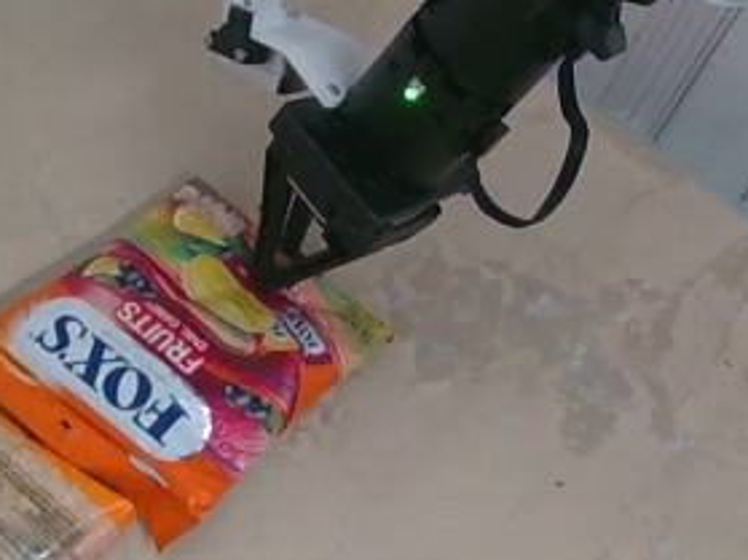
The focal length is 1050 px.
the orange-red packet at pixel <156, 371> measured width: 12.8 cm
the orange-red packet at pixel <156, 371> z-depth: 46.0 cm
